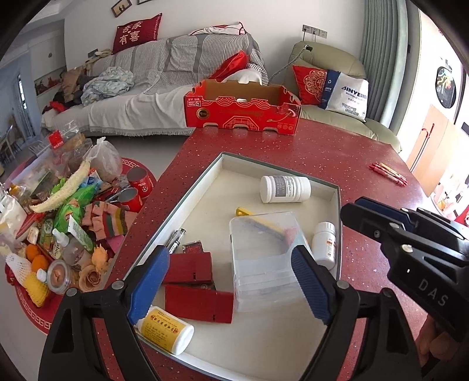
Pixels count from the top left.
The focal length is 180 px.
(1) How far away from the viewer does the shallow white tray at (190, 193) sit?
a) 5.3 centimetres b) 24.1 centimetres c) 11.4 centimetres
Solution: b
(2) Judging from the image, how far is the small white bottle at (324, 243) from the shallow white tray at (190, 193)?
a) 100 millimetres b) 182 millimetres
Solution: b
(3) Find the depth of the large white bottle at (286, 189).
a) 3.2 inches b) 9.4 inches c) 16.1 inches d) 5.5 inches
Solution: b
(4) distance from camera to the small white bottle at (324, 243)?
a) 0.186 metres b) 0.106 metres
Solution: a
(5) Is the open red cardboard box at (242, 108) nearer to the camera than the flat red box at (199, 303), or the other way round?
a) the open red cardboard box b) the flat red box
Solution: b
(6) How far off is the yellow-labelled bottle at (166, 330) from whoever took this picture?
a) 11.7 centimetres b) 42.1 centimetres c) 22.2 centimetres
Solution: a
